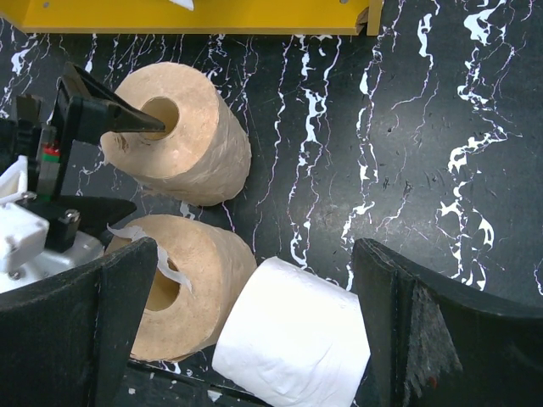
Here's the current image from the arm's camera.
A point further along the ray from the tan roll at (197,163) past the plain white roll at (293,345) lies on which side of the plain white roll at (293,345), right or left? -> right
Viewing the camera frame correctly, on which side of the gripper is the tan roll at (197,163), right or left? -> left
